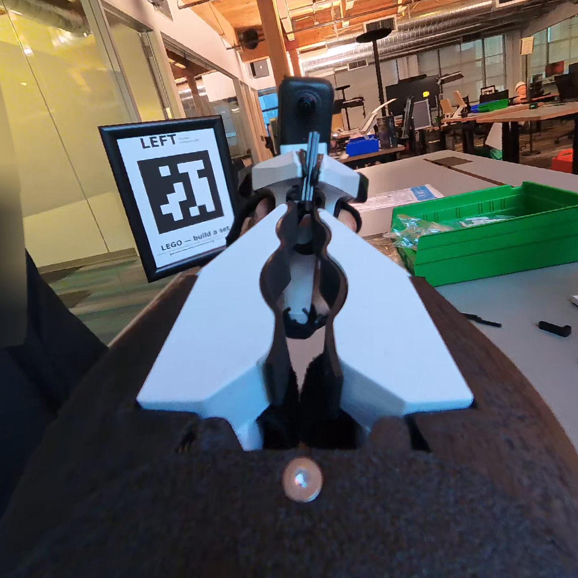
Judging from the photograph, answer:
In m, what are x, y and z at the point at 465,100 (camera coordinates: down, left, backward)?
(-2.697, -2.529, -4.346)

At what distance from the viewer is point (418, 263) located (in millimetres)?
548

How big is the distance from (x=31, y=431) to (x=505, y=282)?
0.618 metres

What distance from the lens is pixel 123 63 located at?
2927 millimetres

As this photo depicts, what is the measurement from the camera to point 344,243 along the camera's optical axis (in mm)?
107

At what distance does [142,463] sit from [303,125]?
0.259 metres

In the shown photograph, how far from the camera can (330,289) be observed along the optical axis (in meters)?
0.107

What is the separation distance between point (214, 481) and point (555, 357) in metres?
0.450

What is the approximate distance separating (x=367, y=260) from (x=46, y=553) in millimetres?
84

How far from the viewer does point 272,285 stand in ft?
0.328

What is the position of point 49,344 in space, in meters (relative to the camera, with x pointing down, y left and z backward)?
(0.048, 0.228, -0.351)

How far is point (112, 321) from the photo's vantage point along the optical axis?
8.499 feet

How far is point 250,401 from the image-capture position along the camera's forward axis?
0.074 metres

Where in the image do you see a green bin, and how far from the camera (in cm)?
(494, 231), 50.8 cm

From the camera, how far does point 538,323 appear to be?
0.431 metres
